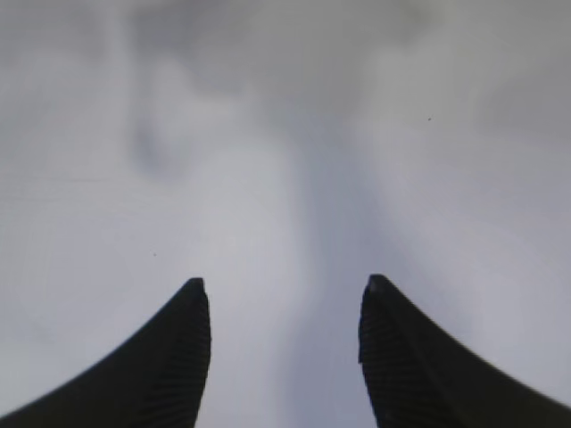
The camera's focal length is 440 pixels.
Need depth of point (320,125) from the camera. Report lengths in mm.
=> 273
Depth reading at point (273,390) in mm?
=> 310
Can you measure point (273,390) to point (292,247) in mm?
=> 106
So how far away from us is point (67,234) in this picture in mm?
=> 276
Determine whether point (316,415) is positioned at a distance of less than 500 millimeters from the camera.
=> yes
